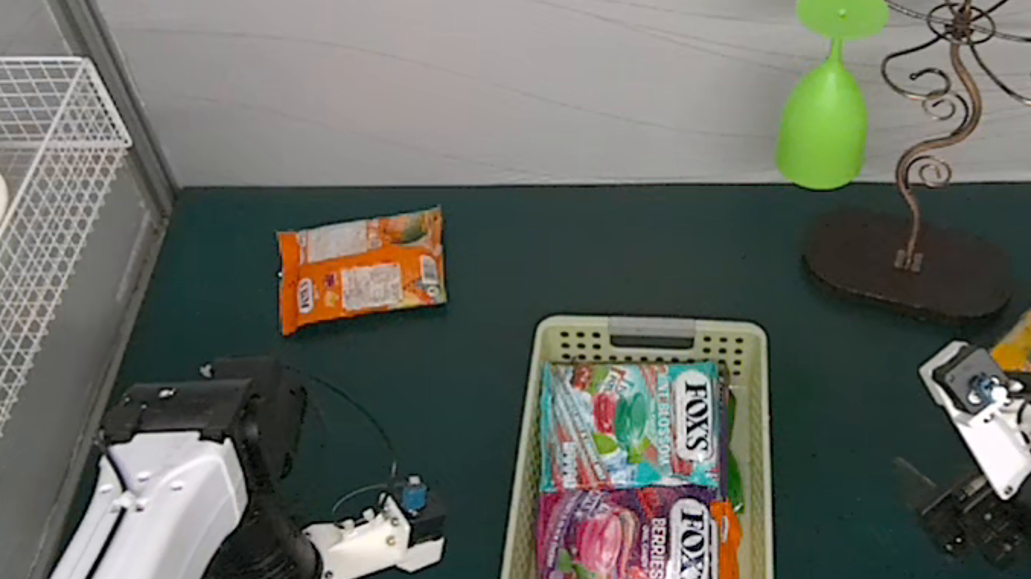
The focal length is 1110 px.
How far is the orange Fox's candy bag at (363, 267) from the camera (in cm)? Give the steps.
Physical span ≈ 17.4 cm
Edge pixels: (279, 284), (447, 250)
Span in the image = √((447 - 279)² + (284 - 250)²) = 171 px
Depth = focal length × physical span / span in the image = 1110 × 17.4 / 171 = 112.9 cm
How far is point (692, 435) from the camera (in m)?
0.954
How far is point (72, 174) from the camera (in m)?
0.748
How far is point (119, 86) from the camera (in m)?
1.123
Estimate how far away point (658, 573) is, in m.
0.896
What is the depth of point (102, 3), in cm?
108.0
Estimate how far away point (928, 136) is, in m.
1.016
